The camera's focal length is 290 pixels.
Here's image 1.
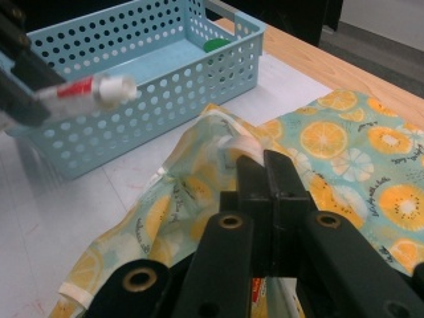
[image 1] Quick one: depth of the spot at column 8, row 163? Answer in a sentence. The z-distance from the camera to the spot at column 8, row 163 is 35.8 centimeters.
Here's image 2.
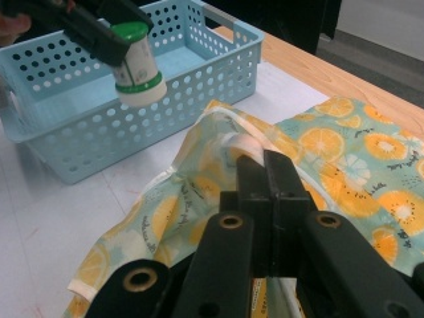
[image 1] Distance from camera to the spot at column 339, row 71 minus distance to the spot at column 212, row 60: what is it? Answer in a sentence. Taking the spot at column 212, row 60 as the reference, the spot at column 339, row 71 is farther away by 11.2 centimeters.
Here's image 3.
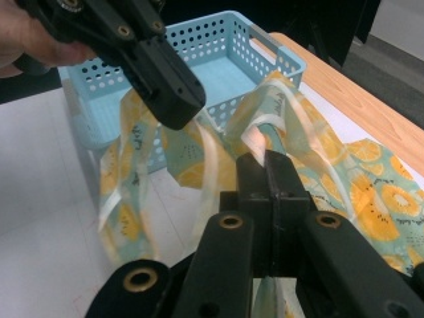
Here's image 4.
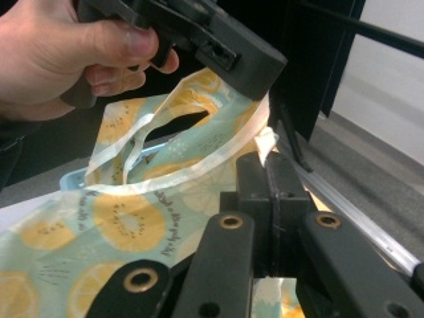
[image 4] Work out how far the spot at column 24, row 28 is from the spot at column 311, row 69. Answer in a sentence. From the spot at column 24, row 28 to the spot at column 311, row 69 it is 136.3 centimeters.
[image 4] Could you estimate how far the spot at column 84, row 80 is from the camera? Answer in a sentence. Looking through the camera, the spot at column 84, row 80 is about 19.5 centimeters away.
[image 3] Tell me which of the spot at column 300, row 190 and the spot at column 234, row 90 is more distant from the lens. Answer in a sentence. Comparing how far the spot at column 300, row 190 and the spot at column 234, row 90 are from the camera, the farther is the spot at column 234, row 90.
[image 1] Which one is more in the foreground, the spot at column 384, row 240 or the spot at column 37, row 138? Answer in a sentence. Of the spot at column 37, row 138 and the spot at column 384, row 240, the one nearer the lens is the spot at column 384, row 240.
